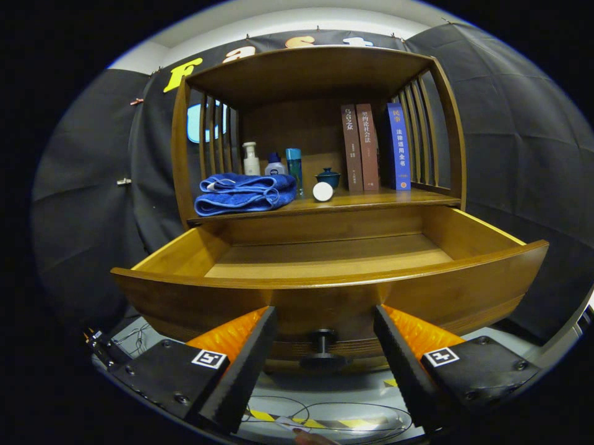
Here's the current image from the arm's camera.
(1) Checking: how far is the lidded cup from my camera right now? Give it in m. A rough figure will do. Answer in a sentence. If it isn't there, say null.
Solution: The depth at the lidded cup is 0.53 metres.
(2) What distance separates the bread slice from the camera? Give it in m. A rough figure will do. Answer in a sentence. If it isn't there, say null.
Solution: null
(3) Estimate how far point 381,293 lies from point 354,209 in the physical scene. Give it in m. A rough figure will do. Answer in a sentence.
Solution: The distance from point 354,209 to point 381,293 is 0.21 metres.
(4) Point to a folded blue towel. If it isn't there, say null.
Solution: 244,192
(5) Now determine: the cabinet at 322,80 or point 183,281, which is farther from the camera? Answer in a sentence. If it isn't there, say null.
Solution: Given the cabinet at 322,80 and point 183,281, the farther one from the lens is the cabinet at 322,80.
